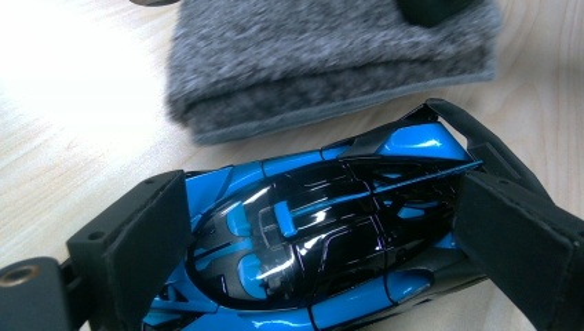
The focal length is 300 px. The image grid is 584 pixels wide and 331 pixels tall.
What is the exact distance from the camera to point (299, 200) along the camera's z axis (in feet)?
0.306

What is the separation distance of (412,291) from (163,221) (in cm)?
7.3

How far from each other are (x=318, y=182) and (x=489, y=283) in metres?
0.079

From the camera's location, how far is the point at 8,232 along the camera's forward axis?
0.119 metres

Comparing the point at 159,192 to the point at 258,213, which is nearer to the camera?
the point at 159,192

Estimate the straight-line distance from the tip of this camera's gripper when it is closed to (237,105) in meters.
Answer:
0.043

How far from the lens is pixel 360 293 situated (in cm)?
8.7

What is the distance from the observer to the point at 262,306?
3.35 inches

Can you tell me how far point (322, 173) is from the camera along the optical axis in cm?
10.2

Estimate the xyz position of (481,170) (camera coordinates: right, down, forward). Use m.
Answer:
(0.070, 0.002, 0.110)

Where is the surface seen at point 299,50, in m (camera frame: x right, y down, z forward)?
(0.003, -0.045, 0.116)

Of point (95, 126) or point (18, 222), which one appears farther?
point (95, 126)

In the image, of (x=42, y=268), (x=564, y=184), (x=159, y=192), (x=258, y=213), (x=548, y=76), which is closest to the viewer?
(x=42, y=268)

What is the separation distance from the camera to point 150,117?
0.158m

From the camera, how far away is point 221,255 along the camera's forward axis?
0.093 metres

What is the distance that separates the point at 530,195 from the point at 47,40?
0.267 meters

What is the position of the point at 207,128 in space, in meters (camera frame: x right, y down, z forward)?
(-0.033, -0.014, 0.116)

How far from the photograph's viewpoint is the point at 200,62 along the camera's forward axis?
11.6 centimetres

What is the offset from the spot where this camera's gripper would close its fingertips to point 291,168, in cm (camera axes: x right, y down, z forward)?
(-1.0, -0.6, -0.2)

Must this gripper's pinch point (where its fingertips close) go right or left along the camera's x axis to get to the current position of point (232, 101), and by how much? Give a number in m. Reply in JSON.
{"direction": "left", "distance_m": 0.032}

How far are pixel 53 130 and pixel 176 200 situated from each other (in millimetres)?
118

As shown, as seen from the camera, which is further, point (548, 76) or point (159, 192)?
point (548, 76)

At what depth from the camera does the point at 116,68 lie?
0.596ft

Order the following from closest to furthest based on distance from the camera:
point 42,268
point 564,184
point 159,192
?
point 42,268 → point 159,192 → point 564,184

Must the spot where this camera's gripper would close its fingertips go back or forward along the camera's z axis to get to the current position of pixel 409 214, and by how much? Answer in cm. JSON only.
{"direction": "back", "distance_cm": 1.7}

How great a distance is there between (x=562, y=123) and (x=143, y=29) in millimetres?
271

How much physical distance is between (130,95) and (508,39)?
0.266 metres
